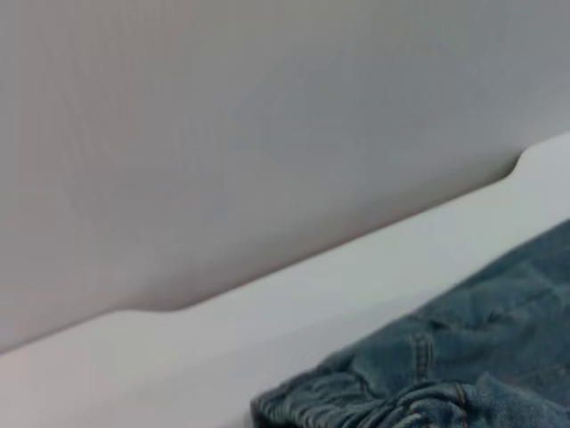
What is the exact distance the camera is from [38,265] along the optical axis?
335 millimetres

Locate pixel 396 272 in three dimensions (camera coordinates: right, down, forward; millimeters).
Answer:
(85, 40, 392)

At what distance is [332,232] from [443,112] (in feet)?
0.42

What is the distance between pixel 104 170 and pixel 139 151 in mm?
23

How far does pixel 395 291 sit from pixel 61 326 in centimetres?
23.1

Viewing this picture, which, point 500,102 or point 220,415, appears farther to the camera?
point 500,102

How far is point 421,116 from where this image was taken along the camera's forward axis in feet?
1.36

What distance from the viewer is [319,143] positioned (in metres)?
0.38

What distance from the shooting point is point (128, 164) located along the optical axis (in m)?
0.32

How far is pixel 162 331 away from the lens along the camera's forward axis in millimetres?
365

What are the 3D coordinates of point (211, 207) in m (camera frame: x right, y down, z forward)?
(-0.047, -0.006, 0.371)

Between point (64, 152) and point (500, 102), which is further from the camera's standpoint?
point (500, 102)

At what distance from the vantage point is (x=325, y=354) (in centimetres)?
34.4

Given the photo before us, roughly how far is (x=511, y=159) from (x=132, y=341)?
1.216 feet

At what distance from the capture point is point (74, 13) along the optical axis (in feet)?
0.83

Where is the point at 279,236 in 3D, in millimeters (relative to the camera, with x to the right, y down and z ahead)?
(0, 16, 422)

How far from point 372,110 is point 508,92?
136 mm

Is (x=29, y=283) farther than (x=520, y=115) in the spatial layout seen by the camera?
No

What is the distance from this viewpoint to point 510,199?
44.3 cm

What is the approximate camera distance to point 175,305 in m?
0.41

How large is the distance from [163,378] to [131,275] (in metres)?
0.08
